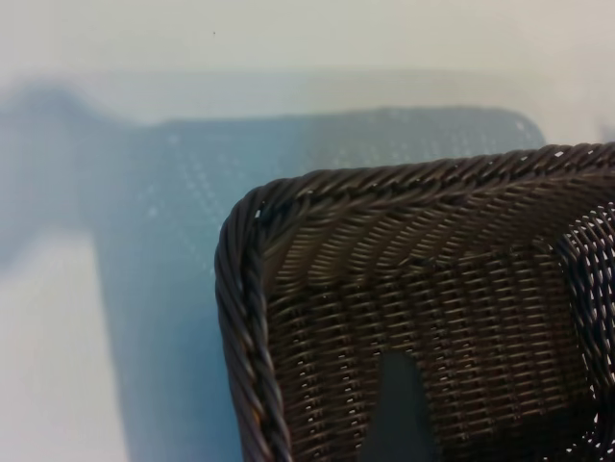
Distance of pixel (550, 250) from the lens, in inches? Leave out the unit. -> 17.0
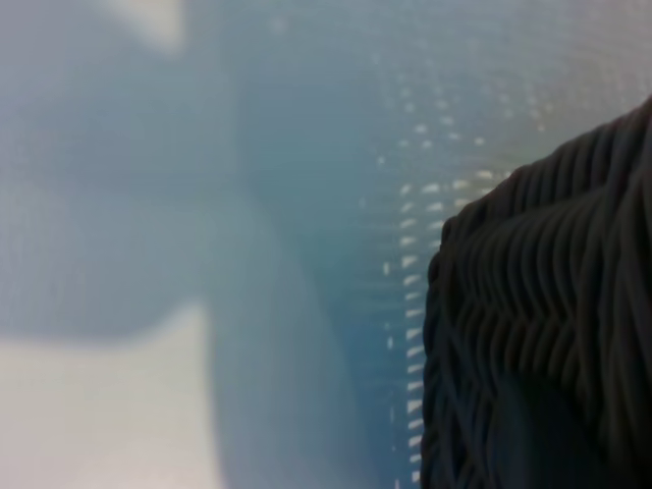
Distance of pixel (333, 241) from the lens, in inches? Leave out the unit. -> 9.2
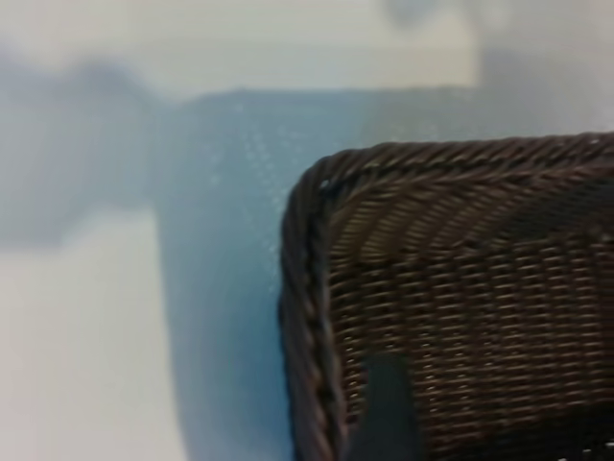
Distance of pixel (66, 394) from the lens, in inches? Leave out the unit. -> 10.5
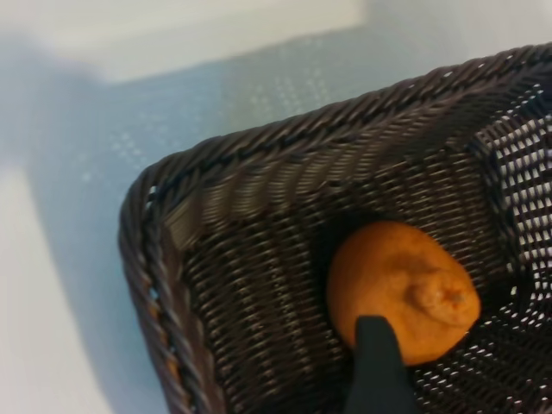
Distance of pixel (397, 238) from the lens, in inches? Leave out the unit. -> 12.9
